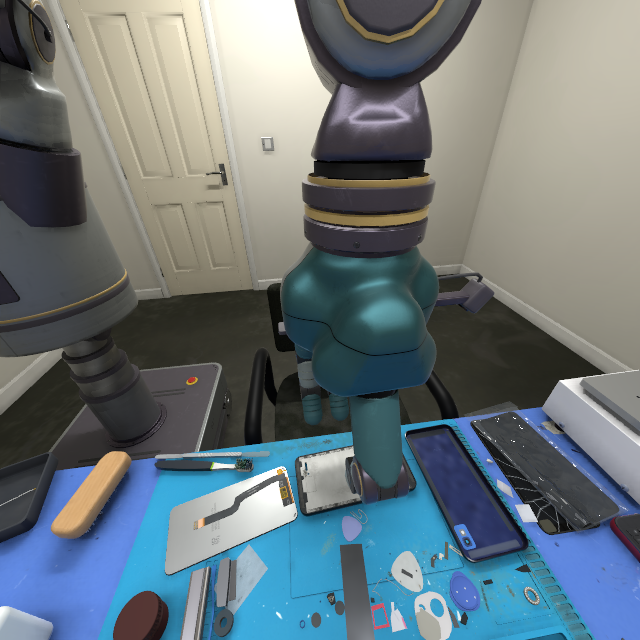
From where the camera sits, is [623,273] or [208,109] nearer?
[623,273]

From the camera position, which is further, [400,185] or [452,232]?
[452,232]

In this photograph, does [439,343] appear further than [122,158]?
No

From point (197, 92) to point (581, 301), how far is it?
112.22 inches

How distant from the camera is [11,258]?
52.2cm

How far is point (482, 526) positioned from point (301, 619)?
0.717ft

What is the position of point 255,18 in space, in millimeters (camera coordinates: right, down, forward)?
(-402, -1878, 1642)

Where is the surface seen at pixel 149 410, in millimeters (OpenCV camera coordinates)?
(-622, 330, 962)

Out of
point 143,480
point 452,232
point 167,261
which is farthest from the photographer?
point 452,232

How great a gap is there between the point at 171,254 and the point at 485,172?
9.341 feet

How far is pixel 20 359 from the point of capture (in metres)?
1.559

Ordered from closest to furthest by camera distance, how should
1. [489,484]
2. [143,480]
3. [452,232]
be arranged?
[489,484] < [143,480] < [452,232]

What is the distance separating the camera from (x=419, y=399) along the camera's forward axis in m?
1.411

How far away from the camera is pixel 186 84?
176.8 cm

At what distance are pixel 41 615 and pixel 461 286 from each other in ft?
9.357

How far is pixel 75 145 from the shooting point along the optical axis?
73.32 inches

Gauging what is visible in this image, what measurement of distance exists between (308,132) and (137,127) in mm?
1206

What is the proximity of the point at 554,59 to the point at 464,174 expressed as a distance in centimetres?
76.1

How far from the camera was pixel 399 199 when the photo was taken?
0.139 meters

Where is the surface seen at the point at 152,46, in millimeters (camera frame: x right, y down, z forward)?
(-1054, -1721, 1658)

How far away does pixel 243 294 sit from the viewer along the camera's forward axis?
253.4 centimetres

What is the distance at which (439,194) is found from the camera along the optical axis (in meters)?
2.339

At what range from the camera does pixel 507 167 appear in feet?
6.809
